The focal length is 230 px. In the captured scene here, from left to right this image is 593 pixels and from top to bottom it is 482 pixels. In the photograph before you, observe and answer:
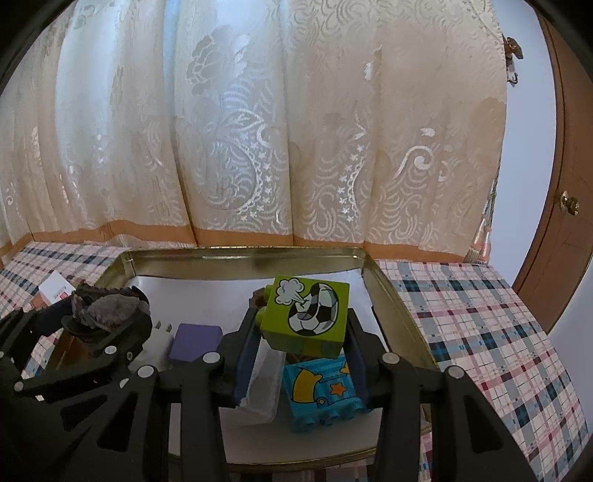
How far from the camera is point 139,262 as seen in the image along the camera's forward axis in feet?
0.728

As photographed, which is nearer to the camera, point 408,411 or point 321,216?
point 408,411

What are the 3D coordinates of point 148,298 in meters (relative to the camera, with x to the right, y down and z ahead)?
(-0.166, 0.047, 0.209)

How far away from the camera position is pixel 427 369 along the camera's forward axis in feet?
0.229

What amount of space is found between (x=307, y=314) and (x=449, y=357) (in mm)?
182

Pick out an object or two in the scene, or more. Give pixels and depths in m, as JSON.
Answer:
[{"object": "plaid-covered tabletop", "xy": [481, 315], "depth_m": 0.223}]

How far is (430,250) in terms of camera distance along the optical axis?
315 millimetres

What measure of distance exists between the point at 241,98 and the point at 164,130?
112mm

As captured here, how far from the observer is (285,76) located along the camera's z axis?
195 millimetres

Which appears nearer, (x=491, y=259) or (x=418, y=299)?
(x=418, y=299)

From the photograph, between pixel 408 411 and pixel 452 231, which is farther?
pixel 452 231

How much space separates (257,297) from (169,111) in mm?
255

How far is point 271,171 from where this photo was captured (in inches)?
9.86

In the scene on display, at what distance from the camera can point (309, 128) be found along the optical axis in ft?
0.766

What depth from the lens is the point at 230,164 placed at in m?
0.245

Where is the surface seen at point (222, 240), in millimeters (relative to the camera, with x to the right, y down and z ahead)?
(-108, -22, 311)

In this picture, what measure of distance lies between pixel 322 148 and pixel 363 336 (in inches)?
8.70

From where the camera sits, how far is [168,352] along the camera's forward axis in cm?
14.8
